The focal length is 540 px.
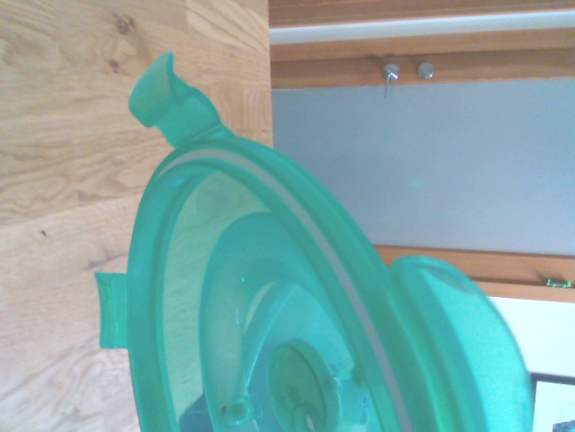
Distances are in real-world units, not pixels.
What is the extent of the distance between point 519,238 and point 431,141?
0.62 metres

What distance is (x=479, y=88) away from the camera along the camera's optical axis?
264.6cm

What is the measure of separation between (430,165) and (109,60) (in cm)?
236.9

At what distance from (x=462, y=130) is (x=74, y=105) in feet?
8.09

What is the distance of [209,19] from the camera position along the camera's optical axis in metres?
0.67

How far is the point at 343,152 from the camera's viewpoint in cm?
281.3

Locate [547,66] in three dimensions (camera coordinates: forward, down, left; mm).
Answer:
(2571, -676, -1209)

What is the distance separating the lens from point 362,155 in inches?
109.54

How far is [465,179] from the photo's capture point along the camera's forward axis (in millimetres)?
2652

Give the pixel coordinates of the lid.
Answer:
(269, 315)

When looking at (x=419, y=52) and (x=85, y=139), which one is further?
(x=419, y=52)

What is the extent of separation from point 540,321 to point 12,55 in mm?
2729

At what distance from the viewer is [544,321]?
2.63 meters

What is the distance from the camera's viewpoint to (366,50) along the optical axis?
2809 millimetres

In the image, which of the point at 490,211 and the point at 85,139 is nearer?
the point at 85,139

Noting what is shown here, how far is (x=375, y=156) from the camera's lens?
2.76 metres

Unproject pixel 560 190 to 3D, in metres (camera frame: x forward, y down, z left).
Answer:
(2.556, -0.095, -1.261)
